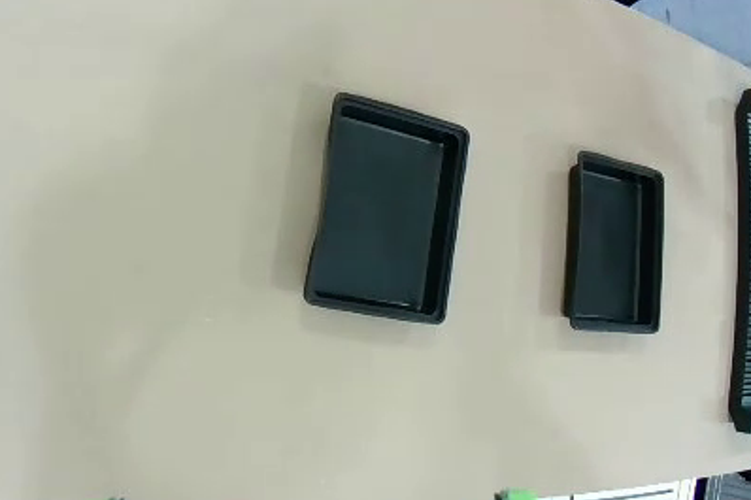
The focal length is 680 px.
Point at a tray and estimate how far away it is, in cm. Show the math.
Pixel: (393, 159)
Endpoints: (372, 313), (405, 110)
Size in the image = √((405 - 372)² + (313 - 110)²) = 206 px
Real size ≈ 18.9 cm
Depth = focal length × real size / size in the image = 680 × 18.9 / 206 = 62.4 cm
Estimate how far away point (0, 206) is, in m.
0.512
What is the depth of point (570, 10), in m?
0.706
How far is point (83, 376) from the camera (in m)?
0.539
